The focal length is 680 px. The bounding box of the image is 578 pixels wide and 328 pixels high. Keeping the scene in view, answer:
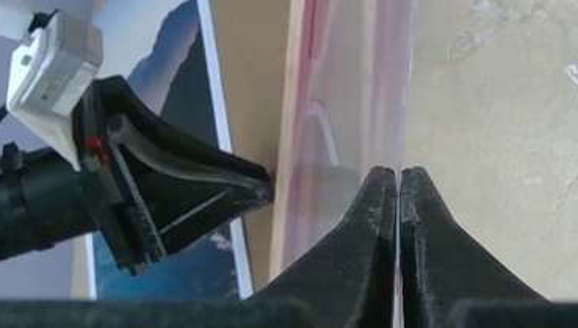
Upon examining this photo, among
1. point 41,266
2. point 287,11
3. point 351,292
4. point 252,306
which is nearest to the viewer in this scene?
point 252,306

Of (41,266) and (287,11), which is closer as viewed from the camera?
(287,11)

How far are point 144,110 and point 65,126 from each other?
59 millimetres

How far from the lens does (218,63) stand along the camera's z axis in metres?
0.540

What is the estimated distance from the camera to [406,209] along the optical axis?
4.47 inches

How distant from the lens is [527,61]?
0.310 meters

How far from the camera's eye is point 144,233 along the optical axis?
1.398ft

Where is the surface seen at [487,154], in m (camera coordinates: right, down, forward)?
(0.099, -0.004, 0.329)

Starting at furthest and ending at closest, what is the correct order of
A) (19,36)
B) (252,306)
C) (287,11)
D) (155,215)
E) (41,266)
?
(41,266)
(287,11)
(155,215)
(19,36)
(252,306)

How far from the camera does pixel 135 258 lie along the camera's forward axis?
426mm

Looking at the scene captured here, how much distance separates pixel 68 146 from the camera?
383 mm

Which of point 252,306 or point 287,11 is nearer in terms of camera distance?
point 252,306

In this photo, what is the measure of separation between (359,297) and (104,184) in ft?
1.105

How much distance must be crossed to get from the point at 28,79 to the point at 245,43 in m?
0.189

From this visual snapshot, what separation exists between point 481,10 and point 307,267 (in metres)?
0.275

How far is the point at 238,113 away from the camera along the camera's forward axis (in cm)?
51.6

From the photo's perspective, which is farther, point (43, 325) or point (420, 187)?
point (420, 187)

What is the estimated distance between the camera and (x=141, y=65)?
655mm

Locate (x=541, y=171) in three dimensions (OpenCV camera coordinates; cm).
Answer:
(11.7, 0.4, 30.4)

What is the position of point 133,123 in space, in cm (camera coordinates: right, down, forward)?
(-8.9, -2.5, 41.8)

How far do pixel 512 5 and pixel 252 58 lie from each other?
22.8 centimetres

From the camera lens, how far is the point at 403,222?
0.357 feet

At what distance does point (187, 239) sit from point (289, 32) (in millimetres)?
147
